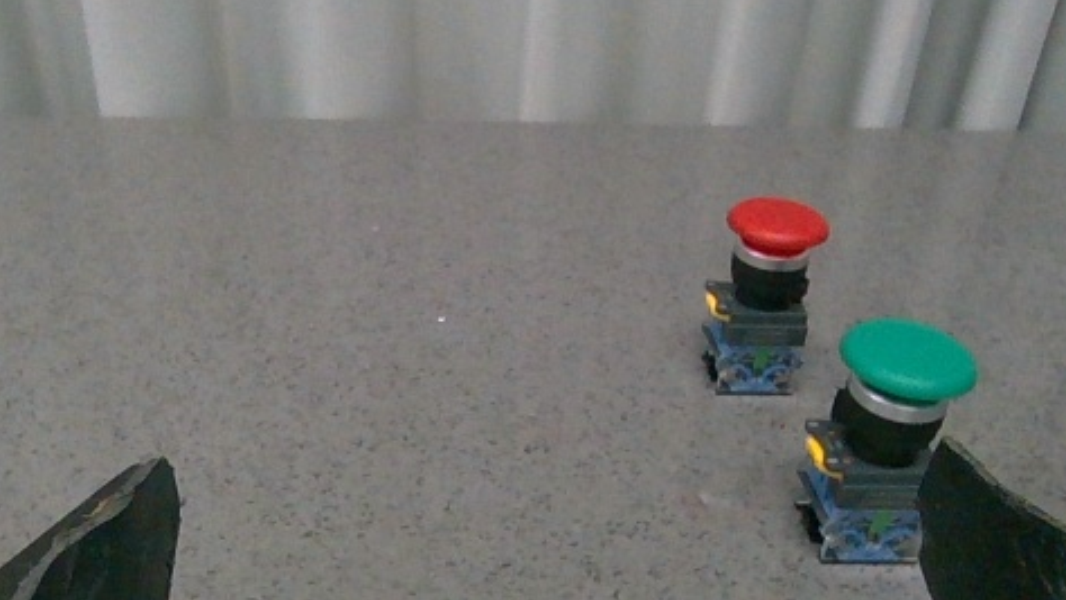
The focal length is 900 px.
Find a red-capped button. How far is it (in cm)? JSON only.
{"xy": [774, 228], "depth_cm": 34.1}
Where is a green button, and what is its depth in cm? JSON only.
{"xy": [905, 358], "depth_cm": 26.6}
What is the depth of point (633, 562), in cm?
29.2
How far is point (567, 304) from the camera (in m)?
0.439
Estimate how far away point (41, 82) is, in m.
0.684
